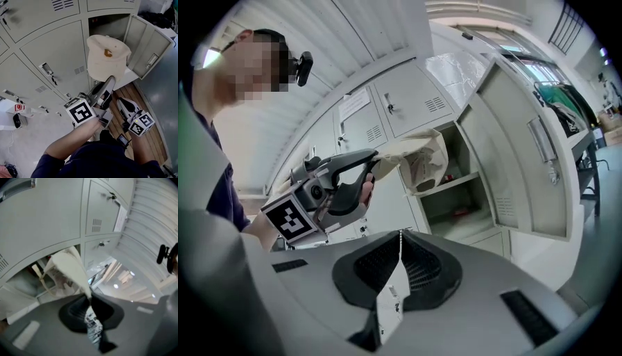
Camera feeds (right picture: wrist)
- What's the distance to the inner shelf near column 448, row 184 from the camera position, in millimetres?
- approx. 388 mm
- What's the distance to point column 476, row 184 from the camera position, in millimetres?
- approx. 474 mm
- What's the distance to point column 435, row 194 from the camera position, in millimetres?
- approx. 716 mm
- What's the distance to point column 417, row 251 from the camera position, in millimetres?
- approx. 78 mm
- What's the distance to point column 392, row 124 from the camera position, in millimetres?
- approx. 418 mm
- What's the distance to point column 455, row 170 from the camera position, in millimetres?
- approx. 680 mm
